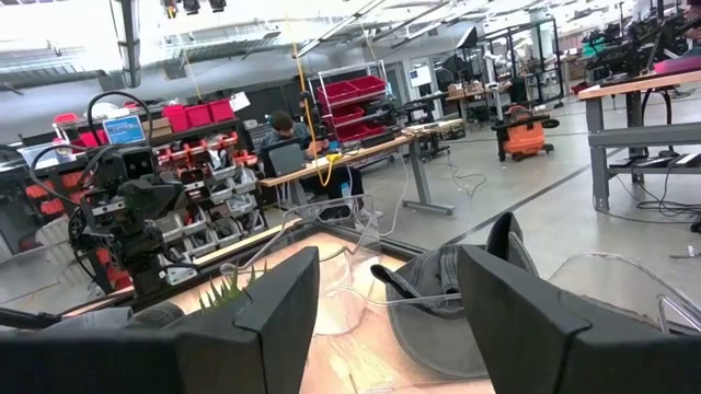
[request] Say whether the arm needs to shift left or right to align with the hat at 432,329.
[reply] right
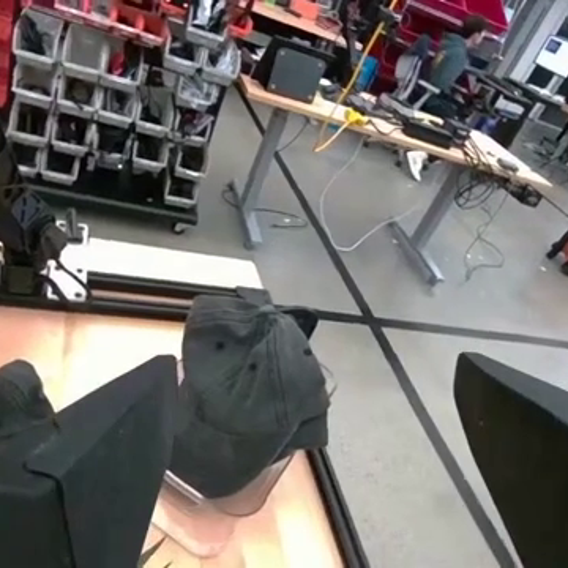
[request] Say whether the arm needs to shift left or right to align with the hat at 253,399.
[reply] left
